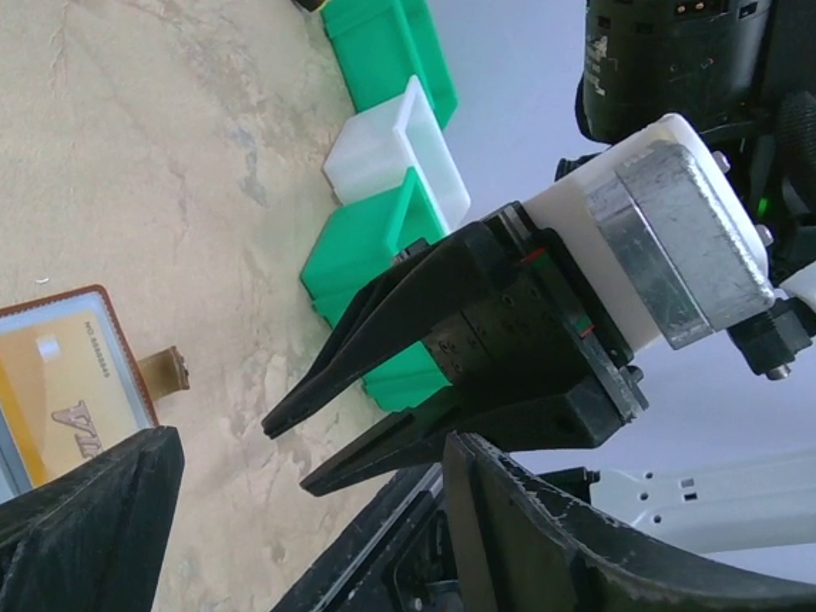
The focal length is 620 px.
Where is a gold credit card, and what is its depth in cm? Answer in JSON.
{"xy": [46, 360], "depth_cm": 24.0}
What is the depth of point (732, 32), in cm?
18.5
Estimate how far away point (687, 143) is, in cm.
13.3
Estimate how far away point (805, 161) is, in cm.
20.3
